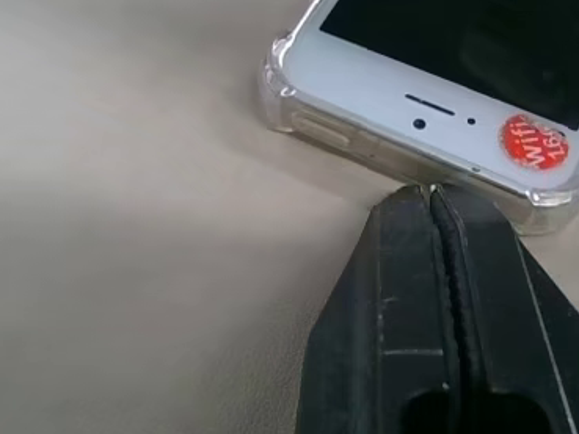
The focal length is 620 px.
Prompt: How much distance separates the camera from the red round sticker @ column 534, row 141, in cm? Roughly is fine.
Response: 10 cm

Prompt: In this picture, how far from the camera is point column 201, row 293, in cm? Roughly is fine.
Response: 10 cm

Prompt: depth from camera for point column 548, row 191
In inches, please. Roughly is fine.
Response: 4 in

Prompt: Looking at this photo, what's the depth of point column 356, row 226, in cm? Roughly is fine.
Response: 11 cm

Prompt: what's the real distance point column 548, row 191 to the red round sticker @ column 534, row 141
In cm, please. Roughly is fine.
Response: 1 cm

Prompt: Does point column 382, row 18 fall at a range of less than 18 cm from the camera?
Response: yep

